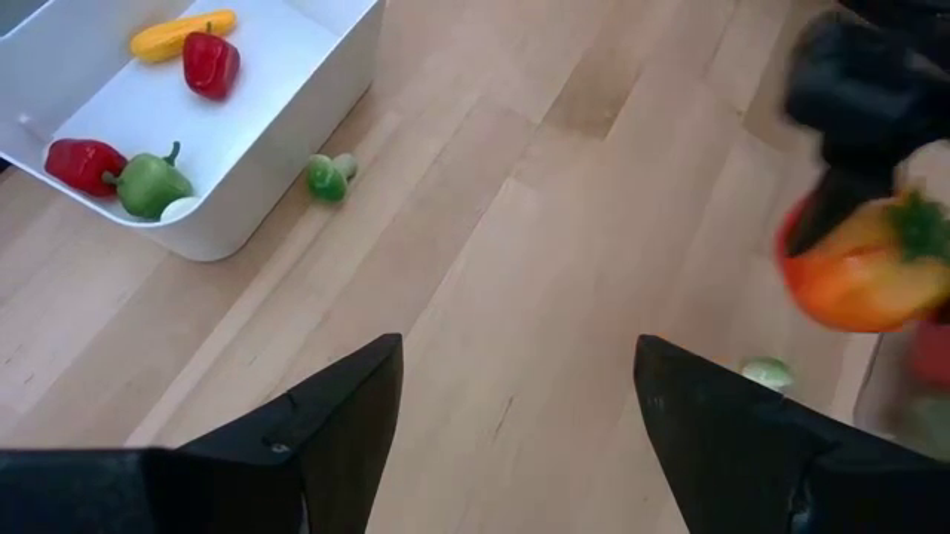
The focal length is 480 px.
If the gripper was sweeping leftward in the camera view to line up with the yellow pepper @ (156,45) and stopped now, which describes its error, stopped short or overshot? -> stopped short
Turn this picture through a full turn: is the white bin @ (80,91) then on the left or right of it? -> left
Would rotating the camera to the right push the yellow pepper @ (156,45) further from the centre of view? -> yes
